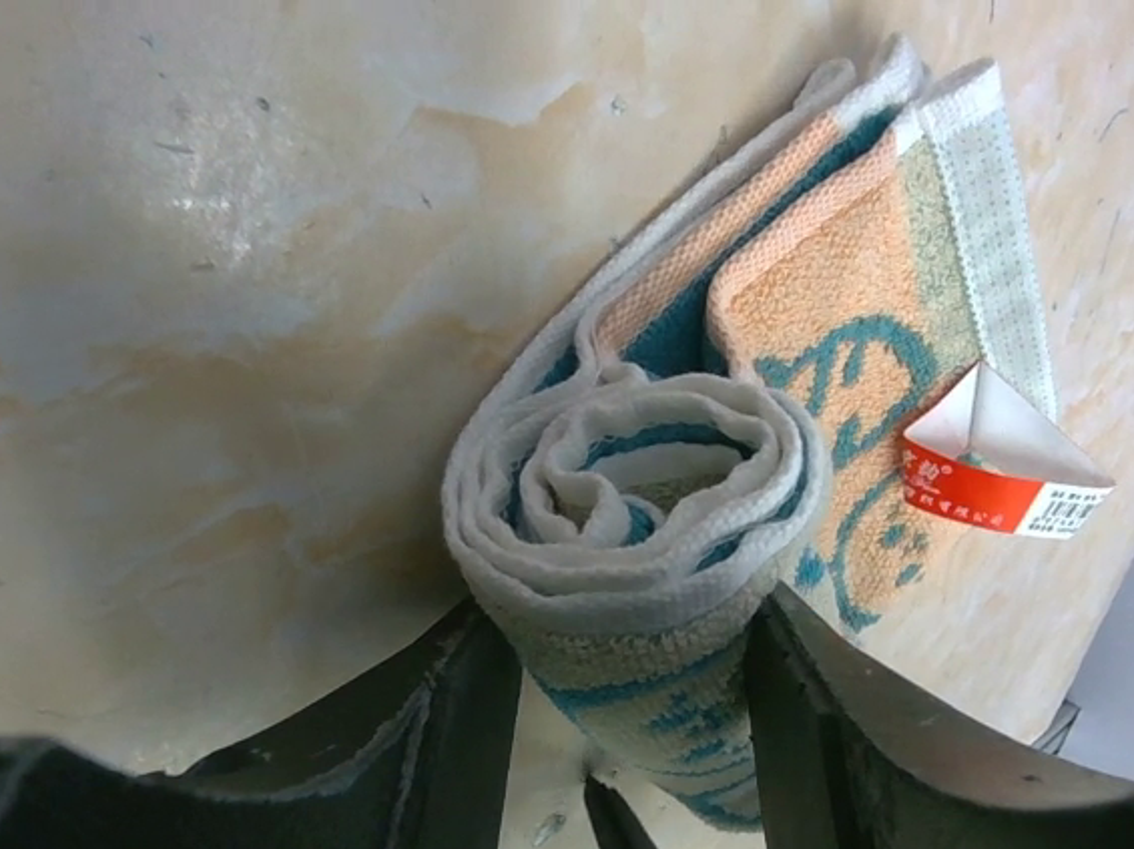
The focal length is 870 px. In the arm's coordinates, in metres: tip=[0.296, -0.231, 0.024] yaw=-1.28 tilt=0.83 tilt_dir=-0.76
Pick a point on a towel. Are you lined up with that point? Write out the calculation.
Towel: at (639, 502)
Spot straight below the gripper: (564, 555)
Error right in the picture ≈ -0.010 m (measured in the arm's xy plane; from this camera angle, the point appears right of the landing spot)
Error up in the picture ≈ 0.028 m
Picture right, in the arm's axes = (cos(yaw), sin(yaw)) = (cos(-1.28), sin(-1.28)) = (0.287, -0.958)
Picture up, in the arm's axes = (-sin(yaw), cos(yaw)) = (0.958, 0.287)
Move = error right × picture right + error up × picture up = -0.010 × (0.287, -0.958) + 0.028 × (0.958, 0.287) = (0.024, 0.018) m
New position = tip + move = (0.296, -0.231) + (0.024, 0.018) = (0.320, -0.213) m
Distance to move = √(0.024² + 0.018²) = 0.030 m
Lined up (within 0.02 m)? 0.030 ≥ 0.02, so no
